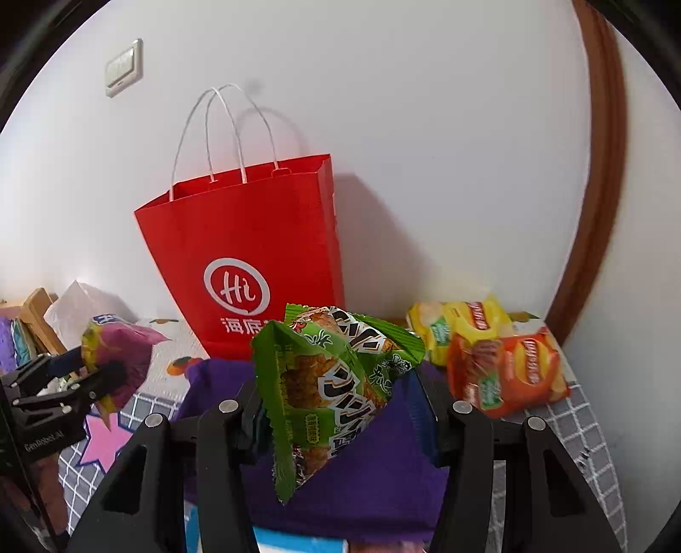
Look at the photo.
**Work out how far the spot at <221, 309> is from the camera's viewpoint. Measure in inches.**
12.1 in

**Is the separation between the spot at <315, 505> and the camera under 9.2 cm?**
no

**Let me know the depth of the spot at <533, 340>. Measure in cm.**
28.3 cm

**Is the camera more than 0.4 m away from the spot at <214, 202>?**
no

